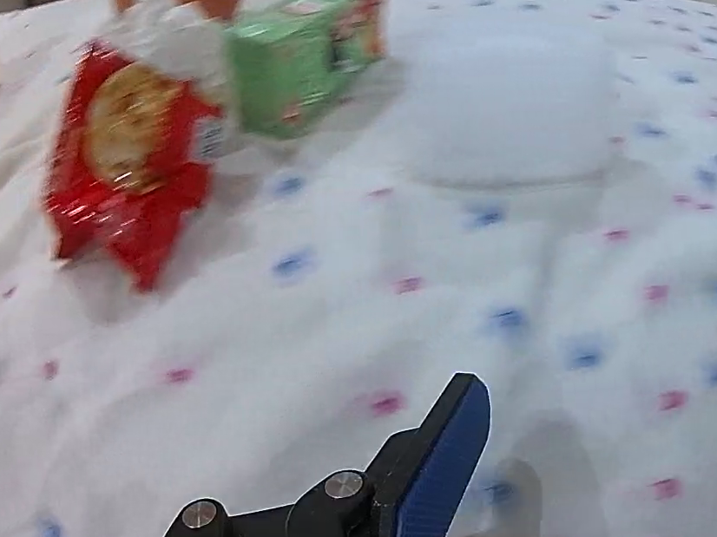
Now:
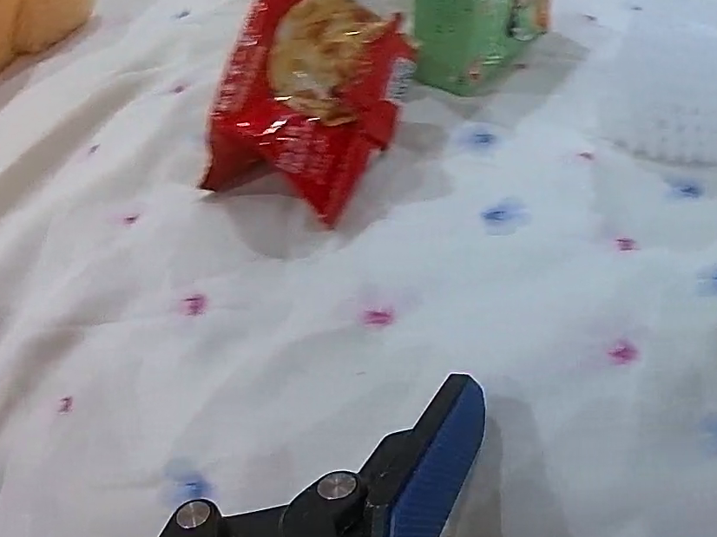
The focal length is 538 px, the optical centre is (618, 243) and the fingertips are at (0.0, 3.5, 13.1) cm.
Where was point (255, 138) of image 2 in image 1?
[73, 217]
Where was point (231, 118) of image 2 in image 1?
[58, 199]
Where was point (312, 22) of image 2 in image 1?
[121, 97]
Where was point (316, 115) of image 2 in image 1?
[128, 186]
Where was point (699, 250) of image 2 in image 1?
[487, 284]
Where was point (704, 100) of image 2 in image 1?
[501, 120]
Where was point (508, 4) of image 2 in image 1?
[323, 40]
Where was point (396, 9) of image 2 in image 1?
[212, 64]
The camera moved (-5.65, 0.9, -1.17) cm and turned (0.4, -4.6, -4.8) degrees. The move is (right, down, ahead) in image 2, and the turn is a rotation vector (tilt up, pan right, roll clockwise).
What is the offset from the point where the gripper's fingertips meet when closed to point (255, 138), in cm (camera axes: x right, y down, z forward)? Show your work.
In image 1: (73, 217)
Lens distortion: too large to triangulate
Estimated depth ~ 13.0 cm
Right of the camera ~ -10.7 cm
Down from the camera ~ -3.1 cm
From the fingertips = (right, down, depth) - fingertips = (-10.7, -3.1, 13.0) - (0.0, 3.5, 13.1) = (-10.7, -6.6, -0.1) cm
Between the fingers? no
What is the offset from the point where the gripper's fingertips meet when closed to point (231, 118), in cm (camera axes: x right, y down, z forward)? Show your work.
In image 1: (58, 199)
Lens distortion: too large to triangulate
Estimated depth ~ 12.7 cm
Right of the camera ~ -11.6 cm
Down from the camera ~ -3.8 cm
From the fingertips = (right, down, depth) - fingertips = (-11.6, -3.8, 12.7) - (0.0, 3.5, 13.1) = (-11.6, -7.3, -0.4) cm
Between the fingers? no
